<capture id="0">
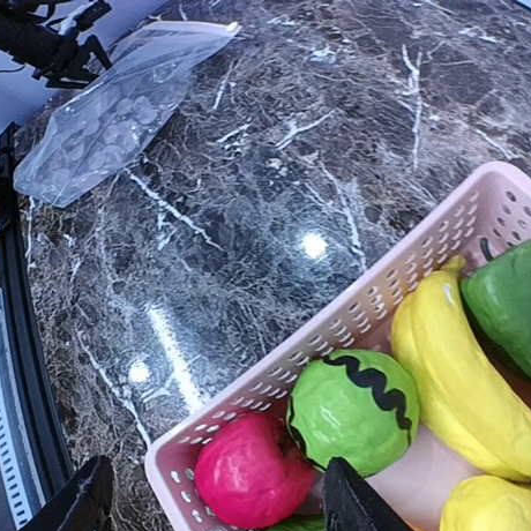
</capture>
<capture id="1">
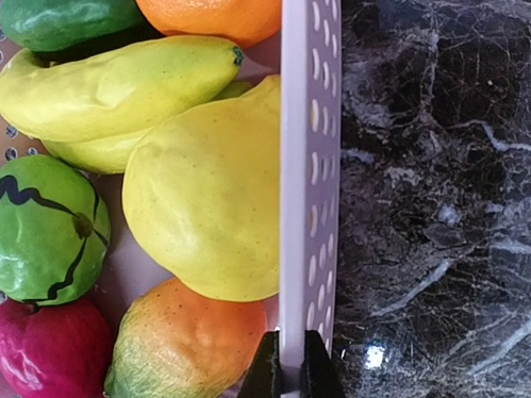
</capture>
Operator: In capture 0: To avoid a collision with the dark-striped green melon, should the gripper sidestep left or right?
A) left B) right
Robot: A
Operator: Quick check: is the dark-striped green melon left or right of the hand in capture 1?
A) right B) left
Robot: B
